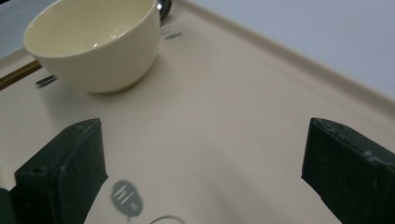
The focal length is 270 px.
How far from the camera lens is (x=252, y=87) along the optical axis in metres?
0.233

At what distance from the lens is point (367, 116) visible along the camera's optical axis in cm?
19.3

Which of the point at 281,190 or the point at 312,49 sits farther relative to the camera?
the point at 312,49

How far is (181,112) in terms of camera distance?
0.750 feet

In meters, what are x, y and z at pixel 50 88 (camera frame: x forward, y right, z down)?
(0.284, -0.158, -0.025)

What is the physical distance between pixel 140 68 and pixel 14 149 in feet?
0.441

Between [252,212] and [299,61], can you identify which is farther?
[299,61]

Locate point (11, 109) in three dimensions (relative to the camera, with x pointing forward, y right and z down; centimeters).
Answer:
(27.3, -19.3, -0.3)

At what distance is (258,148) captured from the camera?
0.631 feet

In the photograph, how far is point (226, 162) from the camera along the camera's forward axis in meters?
0.188

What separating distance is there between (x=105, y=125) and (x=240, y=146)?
119 millimetres

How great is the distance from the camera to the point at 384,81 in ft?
0.714

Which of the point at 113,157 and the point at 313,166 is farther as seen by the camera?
the point at 113,157

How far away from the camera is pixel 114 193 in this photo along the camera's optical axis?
7.32 inches

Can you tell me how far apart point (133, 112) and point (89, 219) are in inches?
3.83

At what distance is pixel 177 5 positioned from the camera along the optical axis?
13.78 inches

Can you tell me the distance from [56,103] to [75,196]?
8.79 inches
